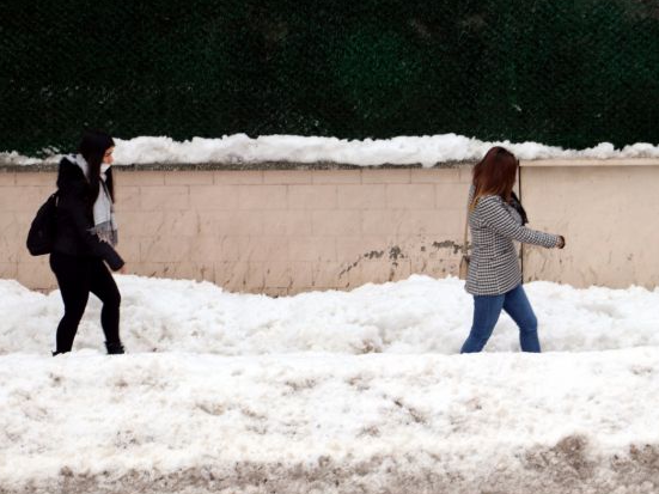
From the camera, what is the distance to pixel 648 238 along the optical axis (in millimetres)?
18206

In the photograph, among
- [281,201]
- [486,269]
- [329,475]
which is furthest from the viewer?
[281,201]

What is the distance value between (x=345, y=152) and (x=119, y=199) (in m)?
1.94

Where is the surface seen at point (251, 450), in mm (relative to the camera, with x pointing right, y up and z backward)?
(-271, -708, -7583)

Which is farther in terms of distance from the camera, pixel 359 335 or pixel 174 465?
pixel 359 335

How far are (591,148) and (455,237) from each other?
53.7 inches

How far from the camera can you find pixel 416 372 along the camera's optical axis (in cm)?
856

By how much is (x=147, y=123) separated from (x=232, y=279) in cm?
150

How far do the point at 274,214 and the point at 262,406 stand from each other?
10233 mm

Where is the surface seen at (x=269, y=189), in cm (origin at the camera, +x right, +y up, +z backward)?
(-50, 48, -1830)

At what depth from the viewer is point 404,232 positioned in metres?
18.3

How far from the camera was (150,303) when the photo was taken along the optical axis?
1658cm

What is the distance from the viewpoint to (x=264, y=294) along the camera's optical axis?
60.3ft

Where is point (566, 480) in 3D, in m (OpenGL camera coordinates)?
(0.82, -0.80, -7.50)

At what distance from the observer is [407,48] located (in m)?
18.5

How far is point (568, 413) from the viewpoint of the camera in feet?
26.1

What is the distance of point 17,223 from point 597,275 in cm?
491

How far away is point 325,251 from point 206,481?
10935 mm

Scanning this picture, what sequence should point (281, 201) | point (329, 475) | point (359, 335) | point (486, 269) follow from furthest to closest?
point (281, 201)
point (359, 335)
point (486, 269)
point (329, 475)

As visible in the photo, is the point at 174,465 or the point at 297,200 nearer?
the point at 174,465

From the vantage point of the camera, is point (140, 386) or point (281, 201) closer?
point (140, 386)

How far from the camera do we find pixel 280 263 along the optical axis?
18.4 m

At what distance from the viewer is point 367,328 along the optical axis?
15.6 m
